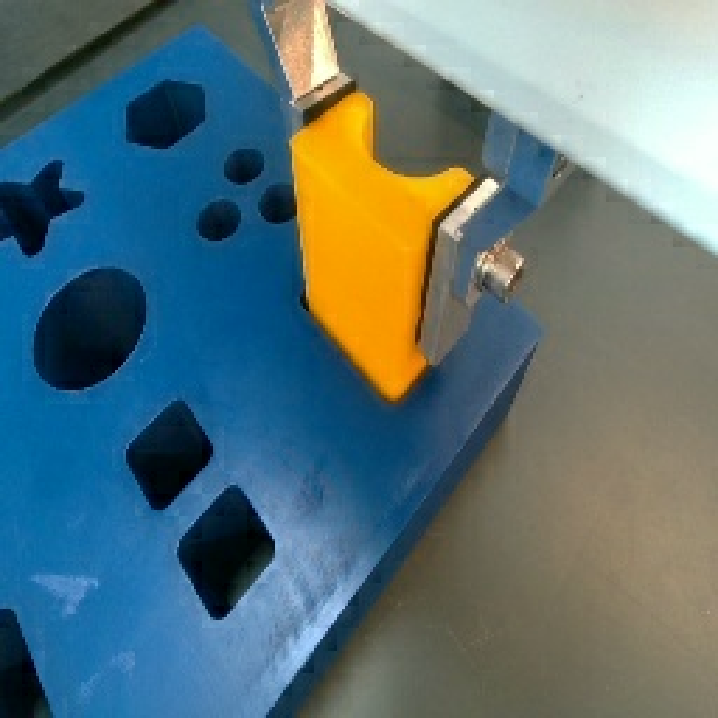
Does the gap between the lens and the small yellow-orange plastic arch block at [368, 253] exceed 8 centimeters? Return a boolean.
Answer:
true
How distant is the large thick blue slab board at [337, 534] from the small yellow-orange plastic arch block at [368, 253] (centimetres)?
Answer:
6.3
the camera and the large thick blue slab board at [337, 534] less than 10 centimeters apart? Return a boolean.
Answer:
false
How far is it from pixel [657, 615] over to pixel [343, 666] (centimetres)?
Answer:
11.9
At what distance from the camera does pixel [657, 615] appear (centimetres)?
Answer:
16.3
